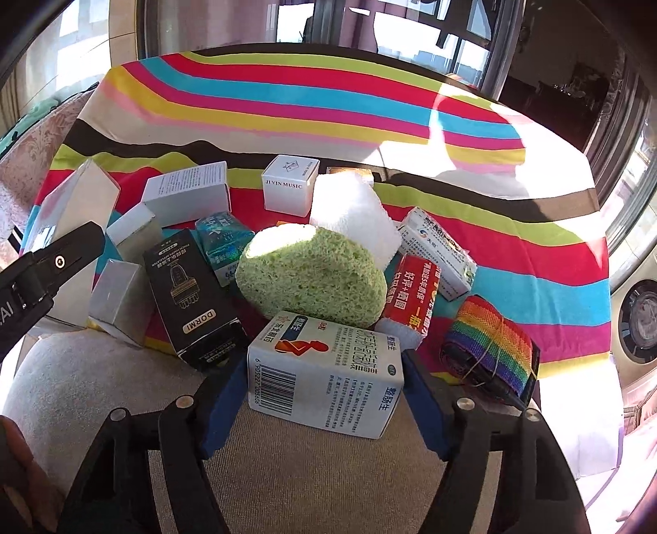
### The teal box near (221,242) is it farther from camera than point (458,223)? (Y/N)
N

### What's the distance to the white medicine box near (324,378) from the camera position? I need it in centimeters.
~9.6 cm

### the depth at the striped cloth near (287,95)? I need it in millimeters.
~368 mm

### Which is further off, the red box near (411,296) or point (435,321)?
point (435,321)

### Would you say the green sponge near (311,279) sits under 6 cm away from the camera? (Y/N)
N

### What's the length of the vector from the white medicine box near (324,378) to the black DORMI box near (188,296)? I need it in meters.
~0.084 m

